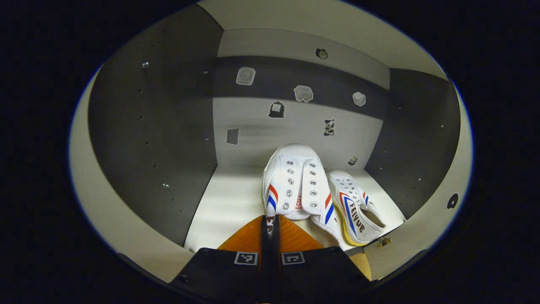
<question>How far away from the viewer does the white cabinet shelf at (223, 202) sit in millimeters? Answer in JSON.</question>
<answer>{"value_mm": 247}</answer>
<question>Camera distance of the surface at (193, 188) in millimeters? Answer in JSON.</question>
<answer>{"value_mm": 215}</answer>
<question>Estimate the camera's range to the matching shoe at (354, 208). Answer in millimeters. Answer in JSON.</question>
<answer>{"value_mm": 182}</answer>
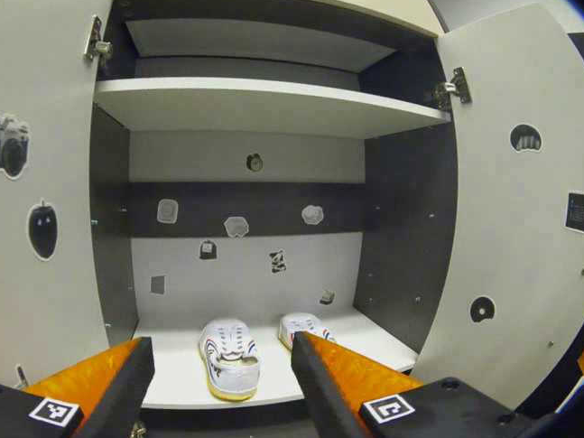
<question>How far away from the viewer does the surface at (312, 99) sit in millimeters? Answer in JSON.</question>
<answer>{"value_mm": 345}</answer>
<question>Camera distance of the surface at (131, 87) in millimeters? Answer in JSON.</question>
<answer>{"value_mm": 257}</answer>
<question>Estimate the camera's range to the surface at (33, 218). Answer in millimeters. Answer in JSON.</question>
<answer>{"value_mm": 128}</answer>
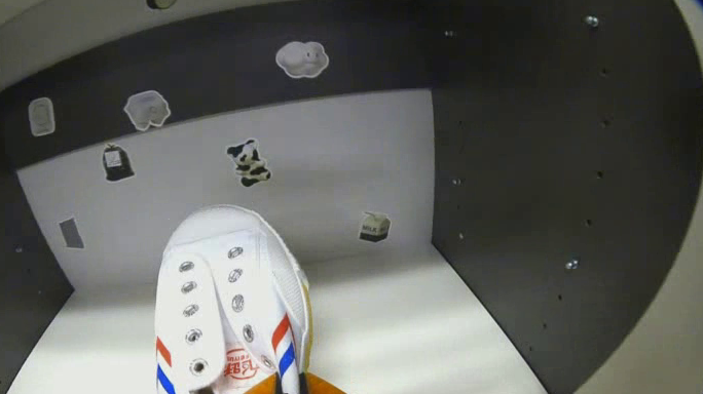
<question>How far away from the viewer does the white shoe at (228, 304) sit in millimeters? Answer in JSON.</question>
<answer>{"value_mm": 137}</answer>
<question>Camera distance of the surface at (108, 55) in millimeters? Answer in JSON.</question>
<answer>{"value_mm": 237}</answer>
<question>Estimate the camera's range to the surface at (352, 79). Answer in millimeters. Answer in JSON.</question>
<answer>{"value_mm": 323}</answer>
